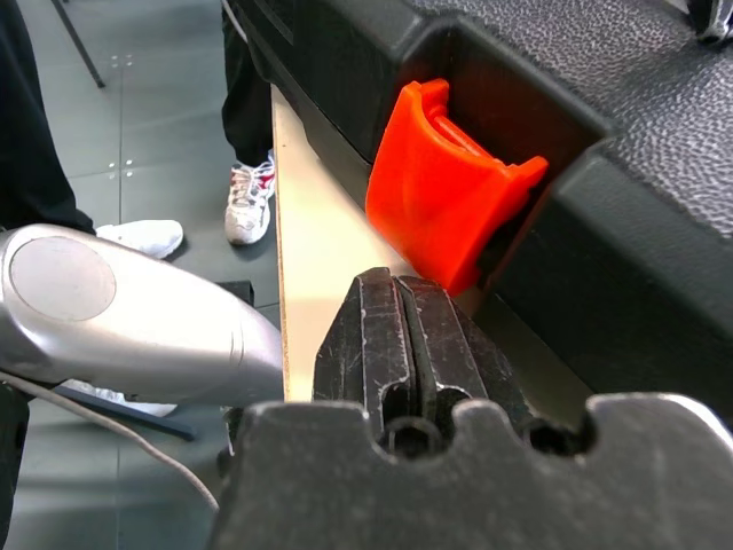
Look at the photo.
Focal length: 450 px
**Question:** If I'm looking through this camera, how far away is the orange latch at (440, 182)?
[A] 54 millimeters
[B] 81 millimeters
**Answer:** B

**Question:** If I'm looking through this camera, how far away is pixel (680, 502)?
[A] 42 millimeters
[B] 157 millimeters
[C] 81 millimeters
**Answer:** A

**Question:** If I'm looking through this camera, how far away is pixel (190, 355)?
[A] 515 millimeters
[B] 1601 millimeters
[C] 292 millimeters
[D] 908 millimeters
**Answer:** C

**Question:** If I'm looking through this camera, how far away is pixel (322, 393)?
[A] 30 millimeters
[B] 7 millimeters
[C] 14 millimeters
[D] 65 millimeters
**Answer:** D

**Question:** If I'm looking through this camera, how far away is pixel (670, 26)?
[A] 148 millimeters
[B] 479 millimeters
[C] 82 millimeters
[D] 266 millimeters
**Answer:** C

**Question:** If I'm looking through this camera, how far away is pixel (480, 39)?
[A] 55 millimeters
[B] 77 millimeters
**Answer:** B

